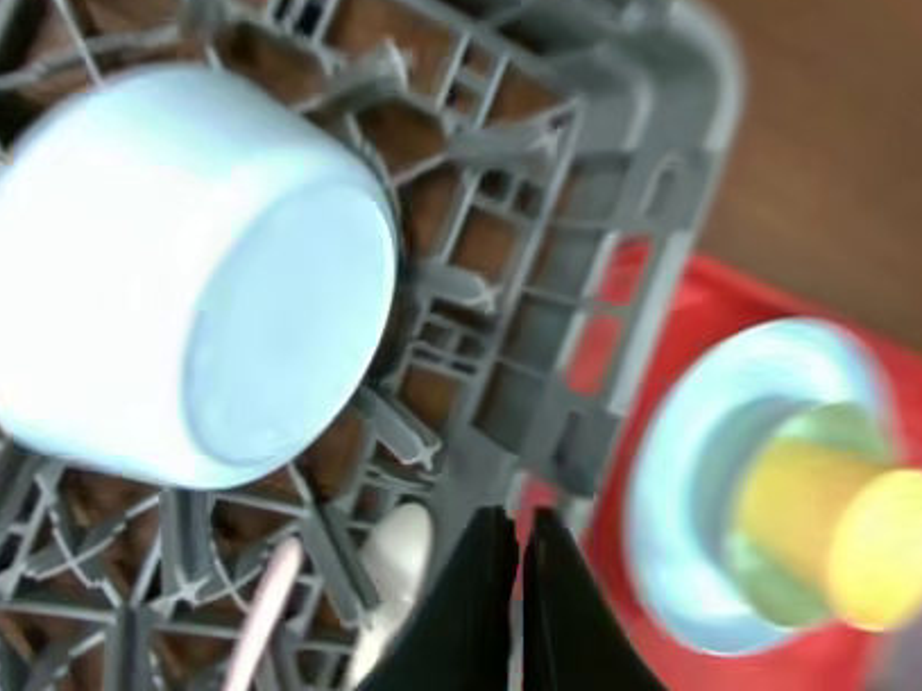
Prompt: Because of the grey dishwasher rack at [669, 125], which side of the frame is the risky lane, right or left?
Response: right

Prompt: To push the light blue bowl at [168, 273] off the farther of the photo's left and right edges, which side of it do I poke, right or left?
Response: left

